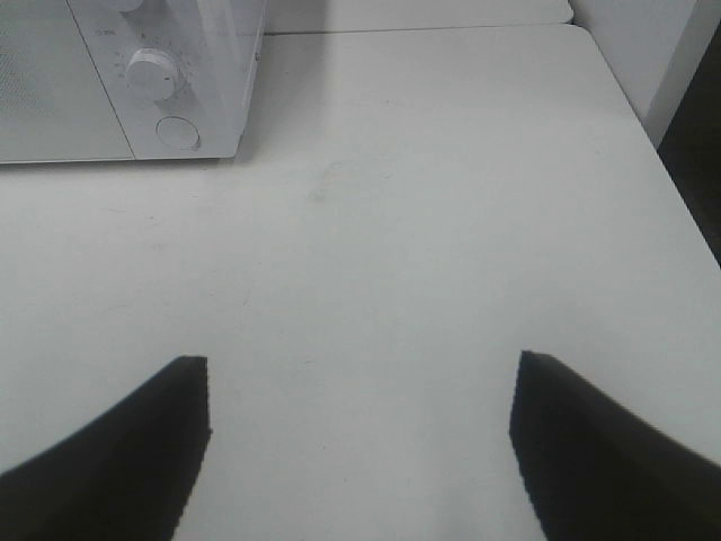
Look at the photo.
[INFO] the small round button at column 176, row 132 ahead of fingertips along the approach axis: 0.399 m
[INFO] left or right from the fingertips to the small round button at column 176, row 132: left
